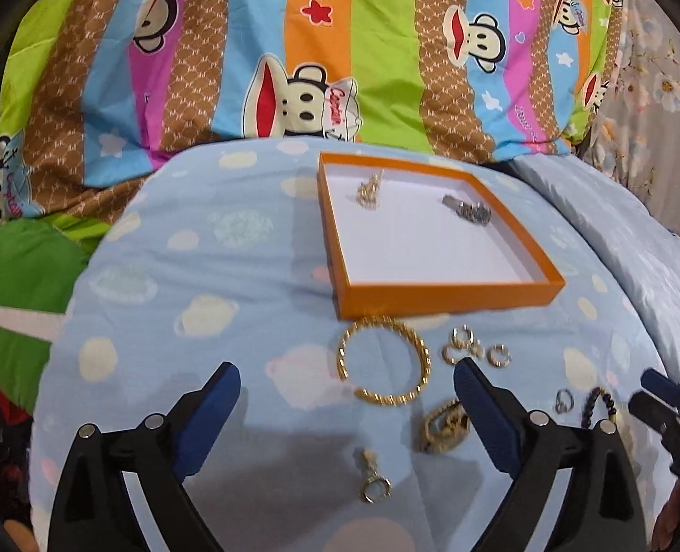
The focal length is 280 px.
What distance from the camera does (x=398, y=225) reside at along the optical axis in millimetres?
263

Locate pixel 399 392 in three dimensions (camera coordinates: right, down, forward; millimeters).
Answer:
(35, 68, 149)

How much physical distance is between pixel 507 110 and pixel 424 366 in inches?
27.29

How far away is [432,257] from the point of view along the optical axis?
23.8 cm

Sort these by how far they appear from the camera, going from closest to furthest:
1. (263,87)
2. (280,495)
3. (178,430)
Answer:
(178,430)
(280,495)
(263,87)

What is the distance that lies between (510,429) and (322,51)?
0.568 metres

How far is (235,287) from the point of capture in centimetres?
18.7

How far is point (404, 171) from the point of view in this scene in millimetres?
323

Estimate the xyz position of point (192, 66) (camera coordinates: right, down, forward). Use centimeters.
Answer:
(-28.5, -40.5, 36.5)

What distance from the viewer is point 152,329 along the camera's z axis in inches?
6.00

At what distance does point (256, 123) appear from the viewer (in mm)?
413

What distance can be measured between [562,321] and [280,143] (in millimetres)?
420

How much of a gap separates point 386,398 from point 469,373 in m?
0.063

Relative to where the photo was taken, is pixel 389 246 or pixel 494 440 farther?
pixel 389 246

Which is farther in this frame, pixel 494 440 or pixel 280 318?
pixel 280 318

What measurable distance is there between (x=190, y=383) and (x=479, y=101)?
709mm

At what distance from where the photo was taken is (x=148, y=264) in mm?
188

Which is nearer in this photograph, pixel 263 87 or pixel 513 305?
pixel 513 305

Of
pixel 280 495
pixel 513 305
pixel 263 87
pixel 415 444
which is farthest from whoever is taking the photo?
pixel 263 87

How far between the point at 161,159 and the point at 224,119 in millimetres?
147

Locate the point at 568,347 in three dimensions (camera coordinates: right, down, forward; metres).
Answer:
(0.204, 0.063, 0.180)

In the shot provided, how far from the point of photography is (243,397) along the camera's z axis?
136 mm

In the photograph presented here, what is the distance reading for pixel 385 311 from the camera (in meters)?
0.181
